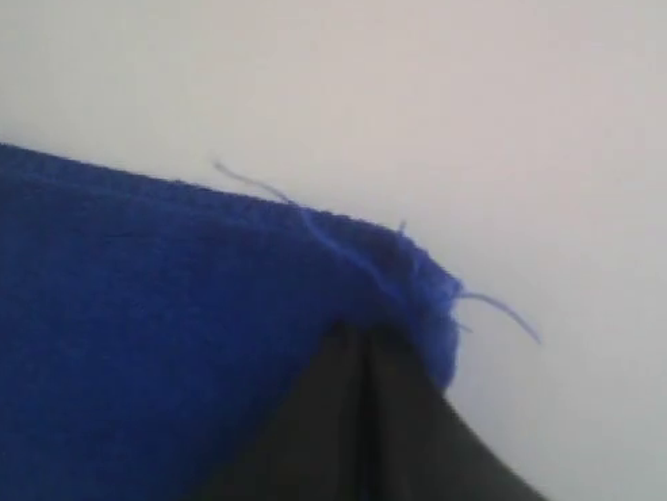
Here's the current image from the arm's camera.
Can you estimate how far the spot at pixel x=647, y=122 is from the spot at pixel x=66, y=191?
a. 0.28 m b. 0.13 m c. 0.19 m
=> b
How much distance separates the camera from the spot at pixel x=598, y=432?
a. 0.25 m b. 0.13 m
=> b
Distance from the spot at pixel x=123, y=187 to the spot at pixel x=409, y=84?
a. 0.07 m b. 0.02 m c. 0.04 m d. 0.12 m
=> a
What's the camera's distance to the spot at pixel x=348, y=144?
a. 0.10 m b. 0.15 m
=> b
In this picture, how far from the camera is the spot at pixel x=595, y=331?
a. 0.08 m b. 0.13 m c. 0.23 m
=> b
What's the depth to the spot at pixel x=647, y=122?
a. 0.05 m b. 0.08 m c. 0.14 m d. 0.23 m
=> c
